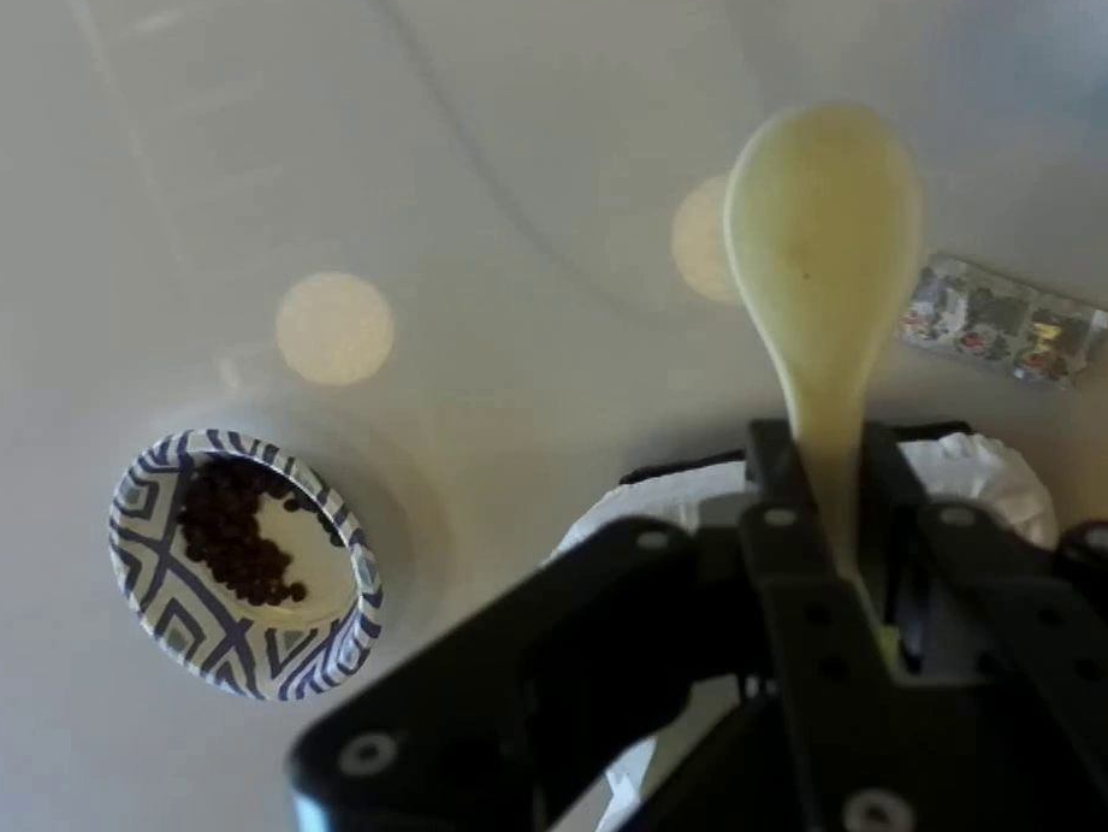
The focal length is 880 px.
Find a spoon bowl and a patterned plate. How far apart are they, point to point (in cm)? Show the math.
Spoon bowl: pixel (823, 212), depth ≈ 15.9 cm
Patterned plate: pixel (193, 611), depth ≈ 47.3 cm
Offset in the image plane ≈ 31.4 cm
Depth offset = 47.3 − 15.9 = 31.4 cm
Straight-line distance = √(offset in the image plane² + depth offset²) = √(31.4² + 31.4²) = 44.4 cm
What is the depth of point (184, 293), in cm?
43.8
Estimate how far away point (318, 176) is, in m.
0.404
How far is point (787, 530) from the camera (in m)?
0.125
